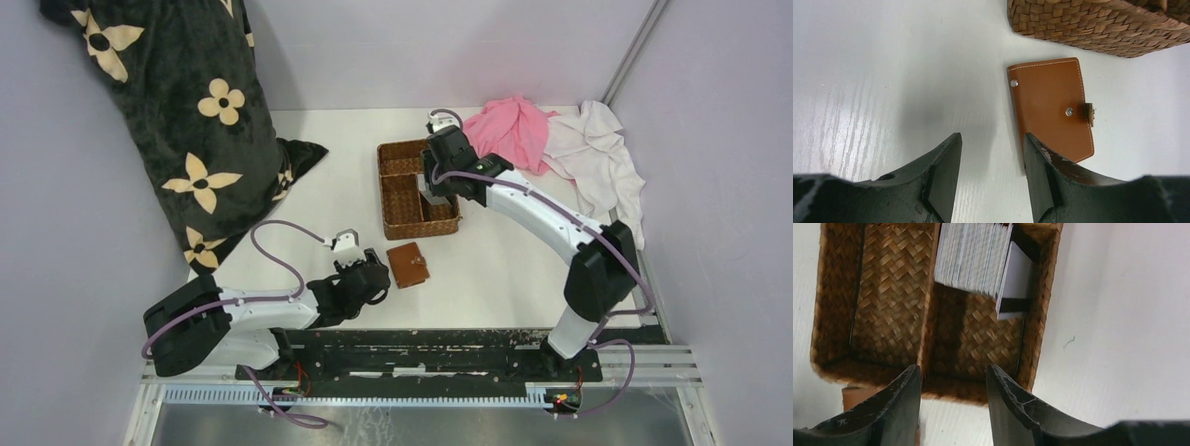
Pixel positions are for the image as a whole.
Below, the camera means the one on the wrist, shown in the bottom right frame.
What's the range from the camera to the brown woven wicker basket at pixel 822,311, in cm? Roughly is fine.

24 cm

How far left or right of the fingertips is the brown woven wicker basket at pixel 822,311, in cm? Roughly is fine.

left: 11 cm

